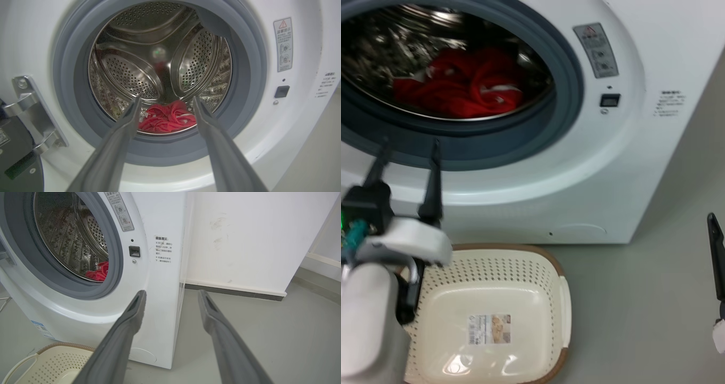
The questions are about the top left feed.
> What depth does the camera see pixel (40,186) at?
19.7 centimetres
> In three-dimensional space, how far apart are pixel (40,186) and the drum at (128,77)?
46.8 centimetres
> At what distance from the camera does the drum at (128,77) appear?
61.1 centimetres
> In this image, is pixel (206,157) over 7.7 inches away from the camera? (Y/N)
Y
